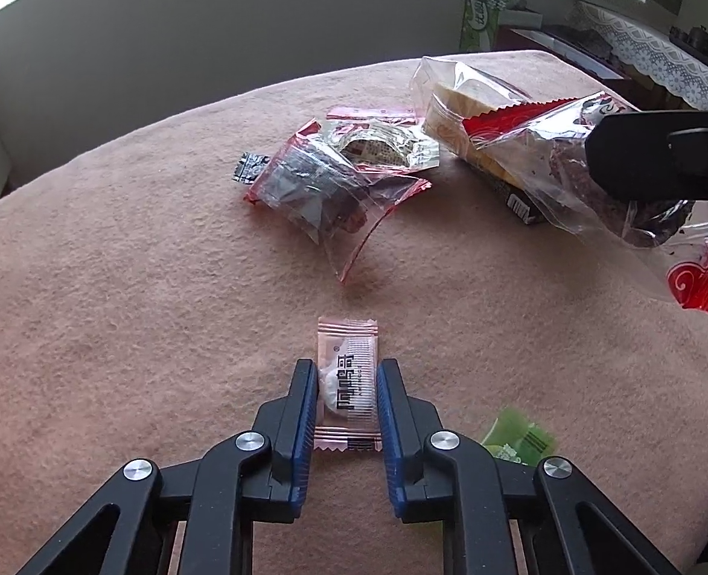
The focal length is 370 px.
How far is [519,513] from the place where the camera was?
0.208ft

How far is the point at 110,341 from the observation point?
0.444 feet

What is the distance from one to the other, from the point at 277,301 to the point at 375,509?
0.089m

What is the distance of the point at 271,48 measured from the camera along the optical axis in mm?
625

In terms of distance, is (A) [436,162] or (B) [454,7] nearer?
(A) [436,162]

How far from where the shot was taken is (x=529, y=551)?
0.055m

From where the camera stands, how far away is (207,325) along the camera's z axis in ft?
0.470

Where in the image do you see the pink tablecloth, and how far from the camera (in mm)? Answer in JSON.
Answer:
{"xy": [143, 309], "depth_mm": 146}

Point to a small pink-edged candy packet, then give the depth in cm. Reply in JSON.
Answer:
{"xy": [346, 381], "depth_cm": 11.7}

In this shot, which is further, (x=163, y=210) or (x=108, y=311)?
(x=163, y=210)

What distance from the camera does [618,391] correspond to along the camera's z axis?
122mm

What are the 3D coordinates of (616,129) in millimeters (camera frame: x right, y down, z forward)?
(54, -32, 57)

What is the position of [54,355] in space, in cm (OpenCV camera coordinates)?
(-13.6, 3.3, 12.7)

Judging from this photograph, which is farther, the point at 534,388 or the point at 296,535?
the point at 534,388

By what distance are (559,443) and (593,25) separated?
134.2 cm

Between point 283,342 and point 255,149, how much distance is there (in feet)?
0.460

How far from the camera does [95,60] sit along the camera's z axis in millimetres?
452

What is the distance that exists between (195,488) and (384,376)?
65mm

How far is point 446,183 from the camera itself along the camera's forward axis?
0.200 m
